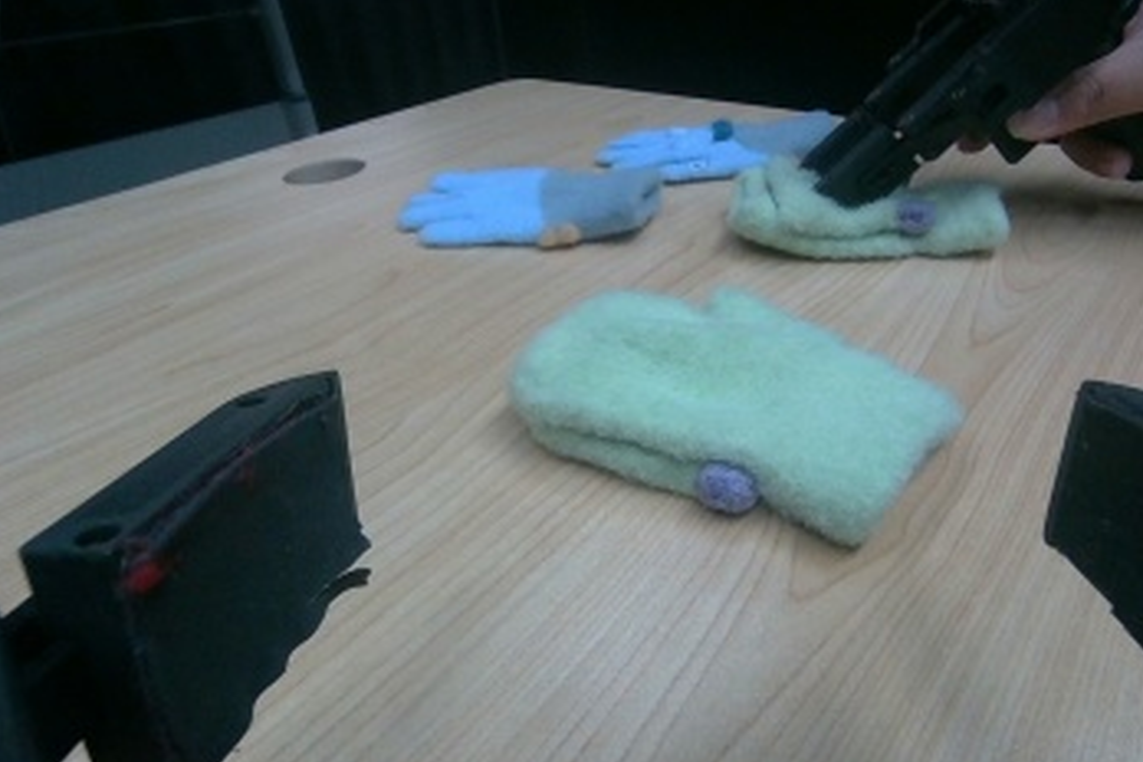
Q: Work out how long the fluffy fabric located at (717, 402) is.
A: Roughly 10.9 centimetres.
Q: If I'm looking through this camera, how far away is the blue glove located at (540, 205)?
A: Roughly 33.6 centimetres.
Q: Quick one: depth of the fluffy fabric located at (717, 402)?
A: Roughly 18.8 centimetres.
